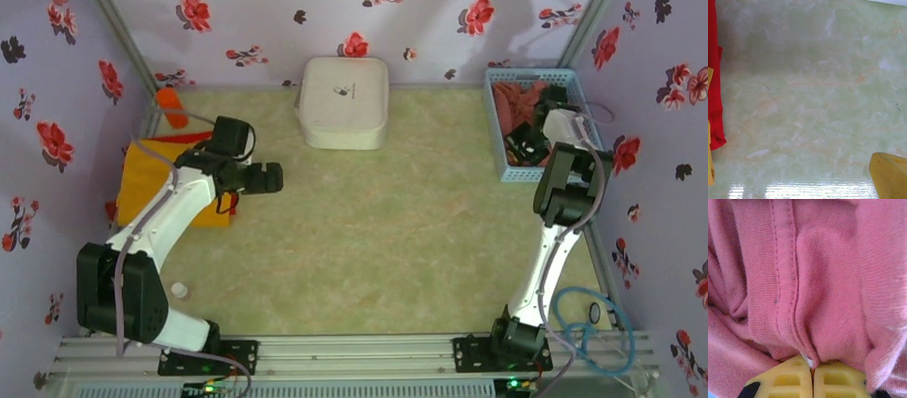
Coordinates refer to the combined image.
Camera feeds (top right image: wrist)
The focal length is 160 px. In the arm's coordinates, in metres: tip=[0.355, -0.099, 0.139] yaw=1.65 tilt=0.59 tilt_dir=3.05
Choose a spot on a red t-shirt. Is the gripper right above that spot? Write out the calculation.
Red t-shirt: at (713, 83)
Spot straight below the gripper: (779, 127)
Gap right in the image ≈ -0.075 m
Gap up in the image ≈ 0.052 m
Image right, in the arm's axes = (cos(yaw), sin(yaw)) = (cos(1.65), sin(1.65)) = (-0.079, 0.997)
Image up, in the arm's axes = (-sin(yaw), cos(yaw)) = (-0.997, -0.079)
Move = gap right * image right + gap up * image up = -0.075 * (-0.079, 0.997) + 0.052 * (-0.997, -0.079) = (-0.046, -0.079) m
New position = tip + move = (0.355, -0.099) + (-0.046, -0.079) = (0.309, -0.178) m
Length of the move = sqrt((-0.046)^2 + (-0.079)^2) = 0.091 m
Lined up (within 0.02 m)? 0.091 >= 0.02, so no
